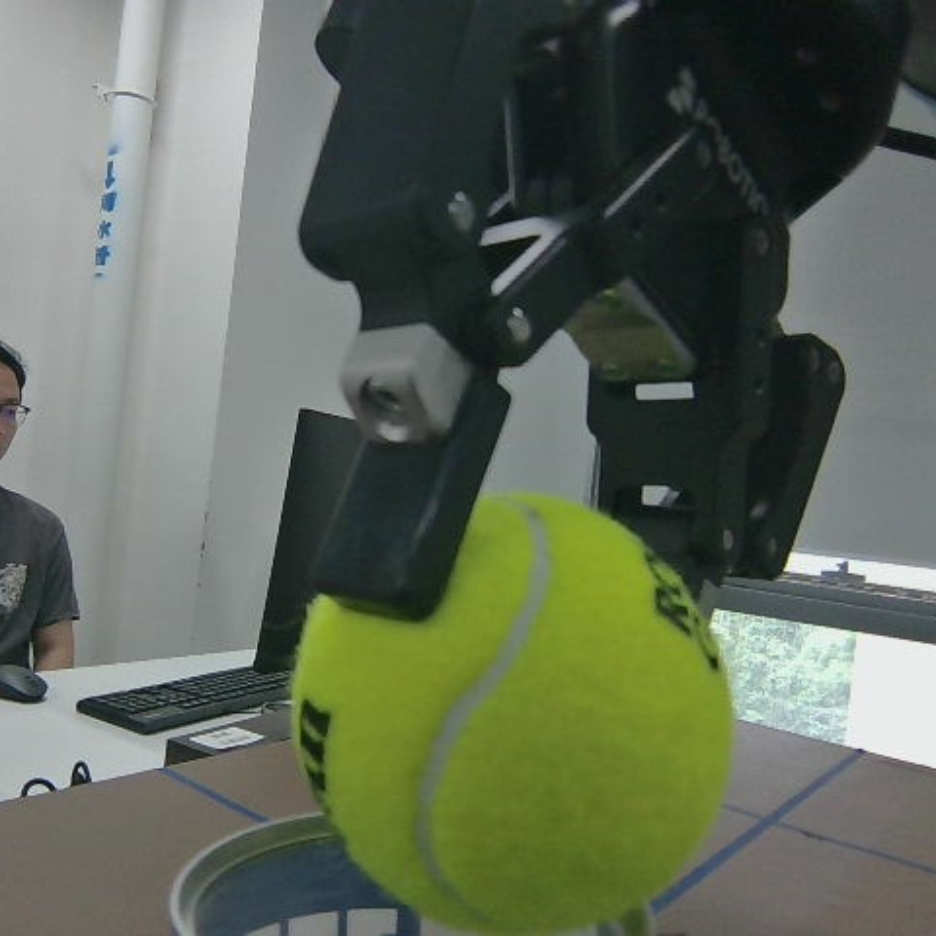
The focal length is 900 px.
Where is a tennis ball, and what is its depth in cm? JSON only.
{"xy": [517, 751], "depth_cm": 11.9}
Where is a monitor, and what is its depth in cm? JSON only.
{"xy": [326, 439], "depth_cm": 108.5}
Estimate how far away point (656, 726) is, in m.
0.12
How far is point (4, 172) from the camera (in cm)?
252.9
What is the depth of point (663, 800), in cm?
12.3
